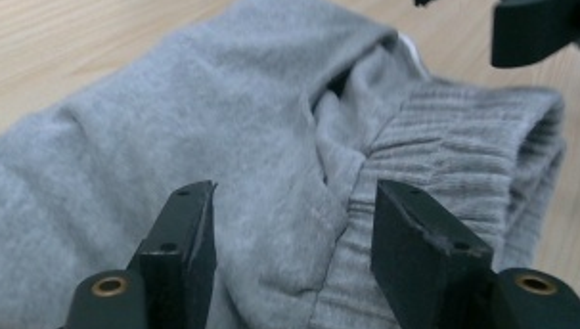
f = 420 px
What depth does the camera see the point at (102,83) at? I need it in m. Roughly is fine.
0.16 m.
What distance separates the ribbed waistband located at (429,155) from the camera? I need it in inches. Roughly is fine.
5 in.
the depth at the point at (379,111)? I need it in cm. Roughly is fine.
17 cm.
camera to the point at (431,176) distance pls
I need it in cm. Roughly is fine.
12 cm.
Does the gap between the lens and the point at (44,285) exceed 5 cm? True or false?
True.
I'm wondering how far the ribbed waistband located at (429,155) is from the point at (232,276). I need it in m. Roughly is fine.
0.07 m.
